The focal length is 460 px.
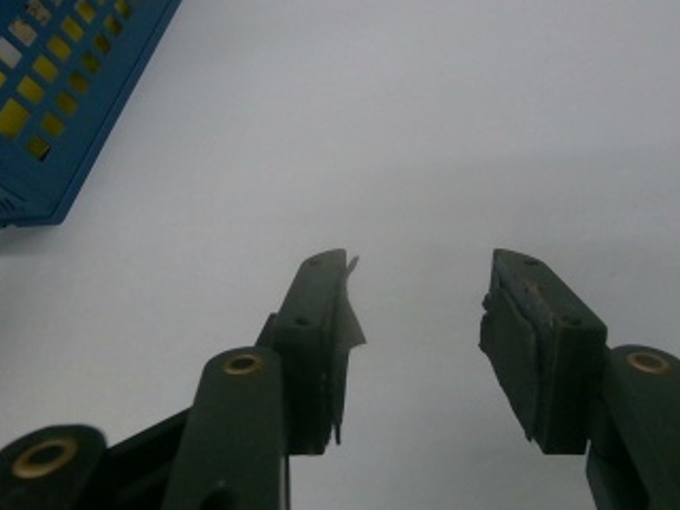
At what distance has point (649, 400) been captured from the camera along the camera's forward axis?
0.187ft

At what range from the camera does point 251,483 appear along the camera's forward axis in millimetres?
50

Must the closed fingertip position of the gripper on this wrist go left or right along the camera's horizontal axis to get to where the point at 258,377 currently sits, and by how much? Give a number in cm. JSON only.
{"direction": "left", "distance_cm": 3.0}

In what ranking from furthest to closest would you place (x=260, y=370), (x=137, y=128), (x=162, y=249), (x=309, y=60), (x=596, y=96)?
(x=137, y=128)
(x=309, y=60)
(x=162, y=249)
(x=596, y=96)
(x=260, y=370)

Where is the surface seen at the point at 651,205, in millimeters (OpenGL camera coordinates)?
(111, 18, -155)

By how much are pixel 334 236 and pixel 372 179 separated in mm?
32

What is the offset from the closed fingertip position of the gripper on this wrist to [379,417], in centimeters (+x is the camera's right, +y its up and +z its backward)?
(-0.4, -4.9, -4.5)

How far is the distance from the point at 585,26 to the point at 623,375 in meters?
0.205

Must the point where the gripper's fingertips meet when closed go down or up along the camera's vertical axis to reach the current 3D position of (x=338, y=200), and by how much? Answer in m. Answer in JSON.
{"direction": "up", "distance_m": 0.031}

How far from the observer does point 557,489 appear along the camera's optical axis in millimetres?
127

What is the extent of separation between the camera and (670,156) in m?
0.161

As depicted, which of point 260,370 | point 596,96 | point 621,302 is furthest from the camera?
point 596,96

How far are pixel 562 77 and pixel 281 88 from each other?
0.150 metres

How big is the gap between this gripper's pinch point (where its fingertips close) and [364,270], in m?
0.076

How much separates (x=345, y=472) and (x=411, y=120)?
155 mm

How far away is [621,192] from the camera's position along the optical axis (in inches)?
6.37

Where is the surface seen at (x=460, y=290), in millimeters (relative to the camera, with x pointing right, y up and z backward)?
(44, -13, -167)

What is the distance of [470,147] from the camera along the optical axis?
197 millimetres

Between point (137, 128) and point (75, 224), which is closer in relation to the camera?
point (75, 224)

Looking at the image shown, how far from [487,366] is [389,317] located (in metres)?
0.040

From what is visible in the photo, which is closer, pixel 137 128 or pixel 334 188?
pixel 334 188

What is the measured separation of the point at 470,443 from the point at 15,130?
0.915 feet

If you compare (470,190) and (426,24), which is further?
(426,24)

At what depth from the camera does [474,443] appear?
5.56 inches

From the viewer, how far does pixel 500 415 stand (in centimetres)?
14.2

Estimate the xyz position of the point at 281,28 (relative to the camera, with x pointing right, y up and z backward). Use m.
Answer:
(-0.037, 0.145, -0.298)

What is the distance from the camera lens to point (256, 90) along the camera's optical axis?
0.275m
